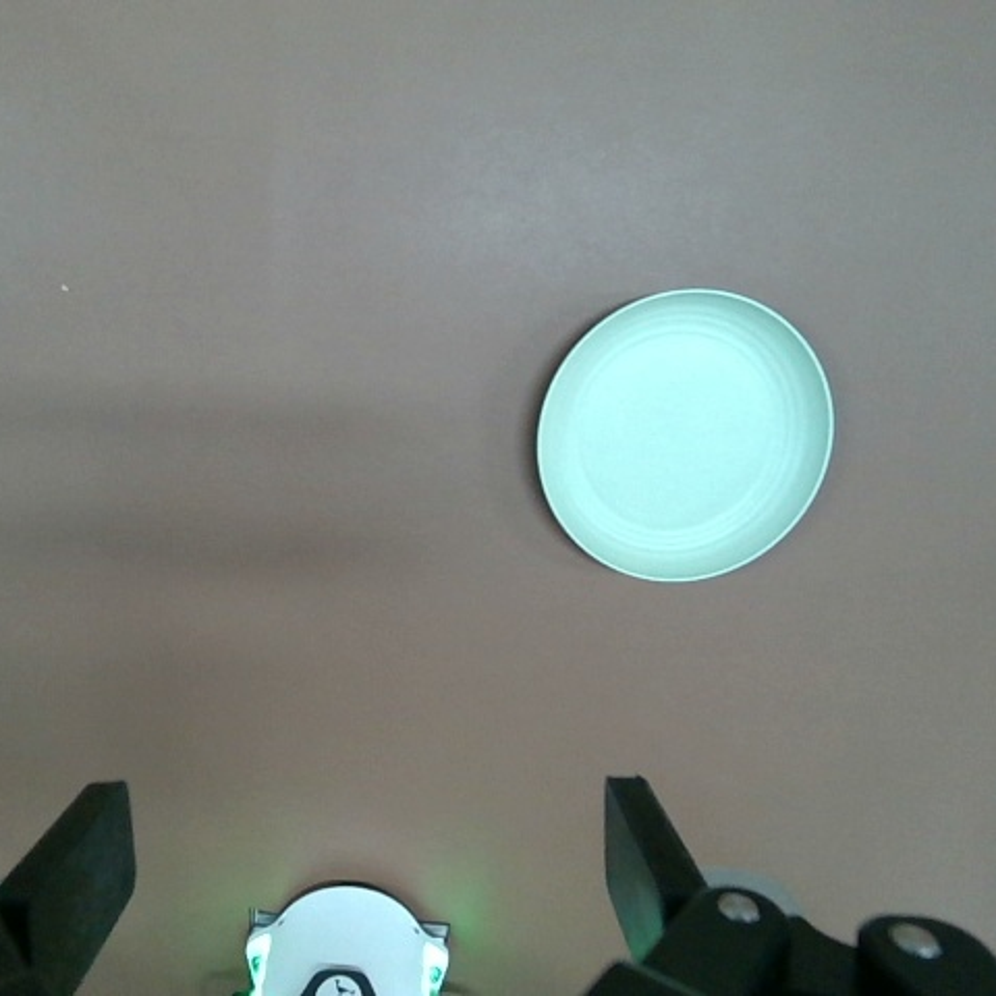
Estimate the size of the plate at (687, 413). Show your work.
Actual size ≈ 22.1 cm
Edges: (538, 434), (833, 434)
Apparent size = 833 − 538 = 295 px
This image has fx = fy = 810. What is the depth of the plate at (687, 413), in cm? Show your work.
Distance = focal length × actual size ÷ apparent size = 810 × 22.1 ÷ 295 = 60.7 cm
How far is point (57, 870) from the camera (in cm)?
11.9
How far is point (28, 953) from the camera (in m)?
0.111
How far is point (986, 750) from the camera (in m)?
0.693
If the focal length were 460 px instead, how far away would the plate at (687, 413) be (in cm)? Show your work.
Distance = focal length × actual size ÷ apparent size = 460 × 22.1 ÷ 295 = 34.5 cm
